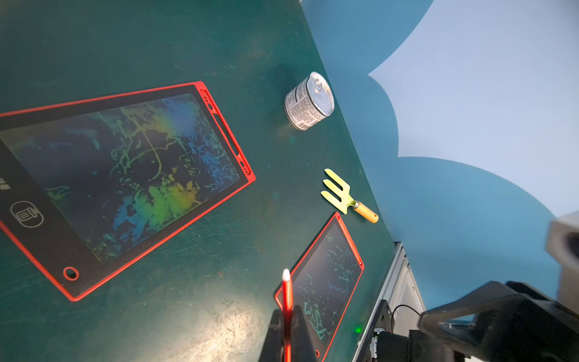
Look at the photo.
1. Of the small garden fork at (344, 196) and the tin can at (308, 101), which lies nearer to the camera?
tin can
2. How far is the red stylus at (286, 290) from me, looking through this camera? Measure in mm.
86
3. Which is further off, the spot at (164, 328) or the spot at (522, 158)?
spot at (522, 158)
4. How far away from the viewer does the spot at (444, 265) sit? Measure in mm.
585
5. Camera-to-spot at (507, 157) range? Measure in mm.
421
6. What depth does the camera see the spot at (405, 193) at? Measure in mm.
558
